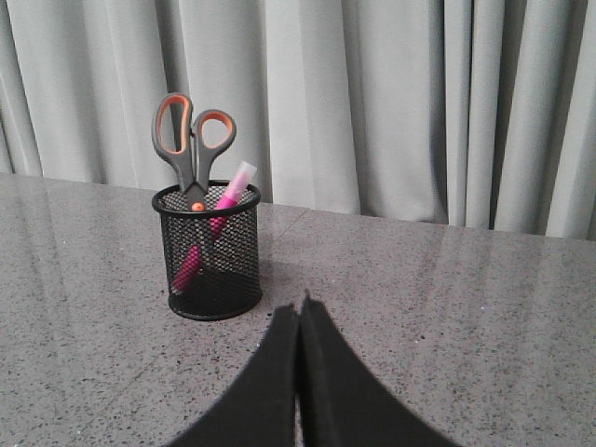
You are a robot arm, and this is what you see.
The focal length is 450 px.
Looking at this photo, what's the depth of the spot at pixel (312, 255)? In millimeters, please. Reply in plain English. About 496 millimetres from the camera.
What is the direct line distance between the spot at pixel (581, 250) and the spot at pixel (312, 255)? In millimeters, please. Reply in plain English. Somewhere around 300 millimetres.
Let me know the depth of the spot at pixel (223, 21). In millimeters, please. Reply in plain English. Depth: 611 millimetres.
